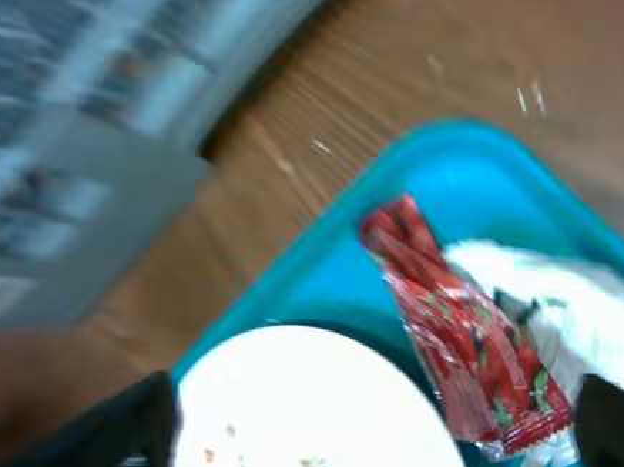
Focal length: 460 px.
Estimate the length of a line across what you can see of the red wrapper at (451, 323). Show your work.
True size ≈ 13.2 cm
Endpoints: (380, 209), (528, 446)
Apparent size = sqrt((528 - 380)^2 + (446 - 209)^2) = 279 px
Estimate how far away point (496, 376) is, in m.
0.200
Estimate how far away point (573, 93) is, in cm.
23.7
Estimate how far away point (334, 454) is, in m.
0.243
